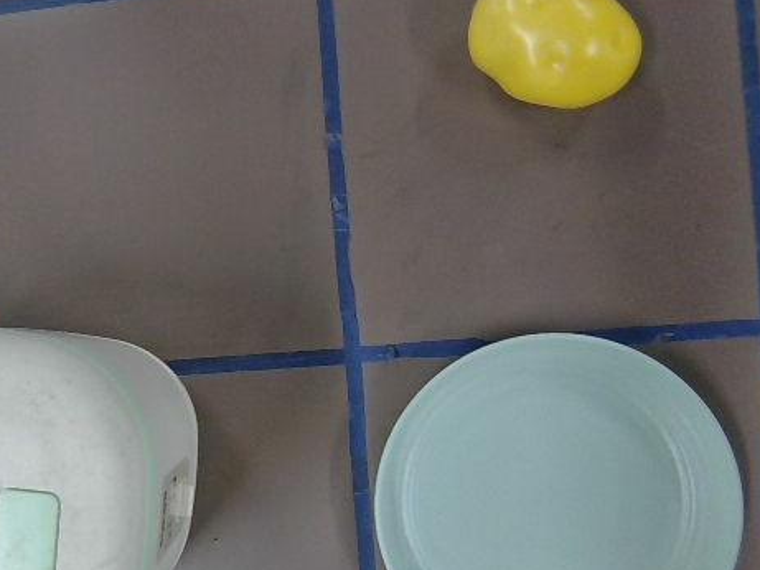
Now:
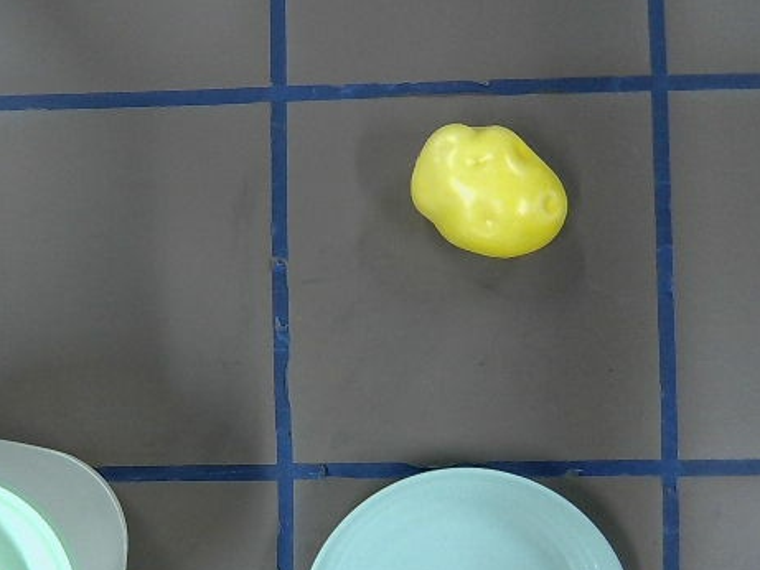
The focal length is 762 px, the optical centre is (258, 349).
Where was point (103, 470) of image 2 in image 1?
[170, 363]
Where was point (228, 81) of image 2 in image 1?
out of view
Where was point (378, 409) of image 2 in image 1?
[447, 283]
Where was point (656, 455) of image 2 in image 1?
[756, 314]
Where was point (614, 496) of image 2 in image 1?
[709, 361]
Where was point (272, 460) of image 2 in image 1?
[339, 344]
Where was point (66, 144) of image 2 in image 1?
[110, 36]
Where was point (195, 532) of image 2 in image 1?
[264, 422]
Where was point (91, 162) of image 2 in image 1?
[136, 52]
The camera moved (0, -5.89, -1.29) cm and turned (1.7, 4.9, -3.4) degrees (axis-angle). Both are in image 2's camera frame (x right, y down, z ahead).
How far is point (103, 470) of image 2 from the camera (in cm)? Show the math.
In image 1: (170, 363)
Lens distortion: small
Without the rotation = (170, 363) rotated by (-1.7, -4.9, 3.4) degrees = (102, 379)
Disparity in y = 379 - 470 = -91 px
Pixels from centre = 379 - 349 = 30 px
Depth = (focal length * move down - pixels from centre * move ahead) / disparity = (762 * (-5.89) - 30 * (-1.29)) / (-91) = (-4488.18 - (-38.7)) / (-91) = -4449.48 / (-91) = 48.9 cm
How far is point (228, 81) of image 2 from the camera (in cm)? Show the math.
In image 1: out of view, so can't triangulate
Depth ~ 49.1 cm
